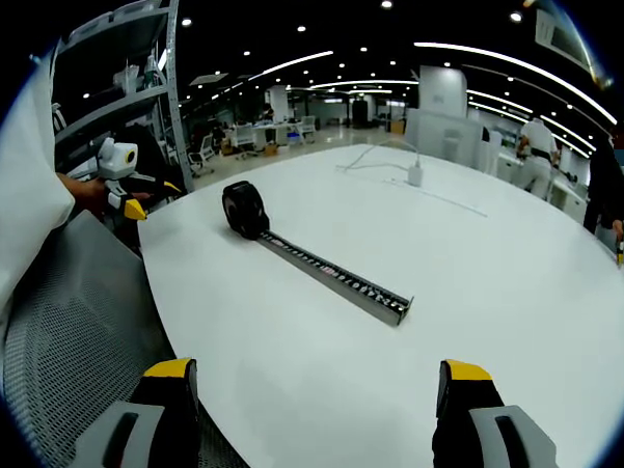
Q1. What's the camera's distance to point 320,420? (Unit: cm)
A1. about 11.8 cm

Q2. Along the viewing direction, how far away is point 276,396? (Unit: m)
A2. about 0.136 m

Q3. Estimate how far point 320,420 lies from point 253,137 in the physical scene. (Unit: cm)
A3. about 492.3 cm

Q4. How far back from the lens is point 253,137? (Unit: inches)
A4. about 170.1 in

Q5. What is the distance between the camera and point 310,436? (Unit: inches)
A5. about 4.2 in

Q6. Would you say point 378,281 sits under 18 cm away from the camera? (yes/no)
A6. no

